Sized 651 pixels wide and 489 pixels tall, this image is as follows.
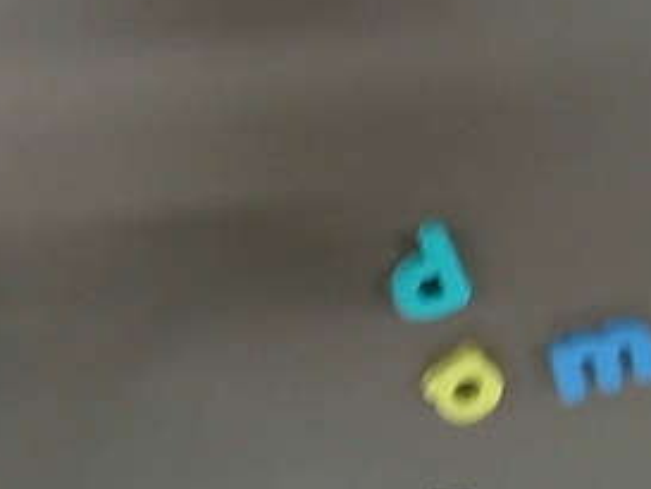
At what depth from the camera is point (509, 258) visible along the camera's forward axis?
0.338 meters

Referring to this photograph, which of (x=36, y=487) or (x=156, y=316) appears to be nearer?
(x=156, y=316)

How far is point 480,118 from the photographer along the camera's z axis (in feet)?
1.030

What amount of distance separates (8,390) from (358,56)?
7.00 inches

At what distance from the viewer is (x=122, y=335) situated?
1.098 ft

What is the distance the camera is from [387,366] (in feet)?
1.155

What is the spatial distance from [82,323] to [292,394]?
8.3 cm

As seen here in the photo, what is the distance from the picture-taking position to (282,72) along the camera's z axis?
30.0 centimetres

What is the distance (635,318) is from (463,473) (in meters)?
0.089

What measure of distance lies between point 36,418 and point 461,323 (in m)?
0.162

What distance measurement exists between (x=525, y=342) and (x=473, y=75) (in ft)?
0.344

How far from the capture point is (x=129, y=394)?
346 mm

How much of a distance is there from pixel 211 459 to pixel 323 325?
2.81 inches

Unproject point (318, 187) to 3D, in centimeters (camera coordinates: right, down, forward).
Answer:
(-0.3, -2.0, 31.8)

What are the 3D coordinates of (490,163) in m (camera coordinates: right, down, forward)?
(0.055, -0.028, 0.322)

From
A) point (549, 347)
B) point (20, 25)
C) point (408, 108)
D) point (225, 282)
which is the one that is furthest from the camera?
point (549, 347)

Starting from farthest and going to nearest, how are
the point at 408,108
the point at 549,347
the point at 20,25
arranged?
the point at 549,347, the point at 408,108, the point at 20,25

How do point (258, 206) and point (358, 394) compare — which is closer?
point (258, 206)

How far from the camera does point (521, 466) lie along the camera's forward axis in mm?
377

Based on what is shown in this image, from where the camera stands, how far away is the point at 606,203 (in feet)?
1.092

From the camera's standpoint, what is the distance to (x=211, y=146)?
0.308 m

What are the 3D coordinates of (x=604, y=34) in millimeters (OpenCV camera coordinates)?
(90, -69, 307)

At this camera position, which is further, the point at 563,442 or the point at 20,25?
the point at 563,442
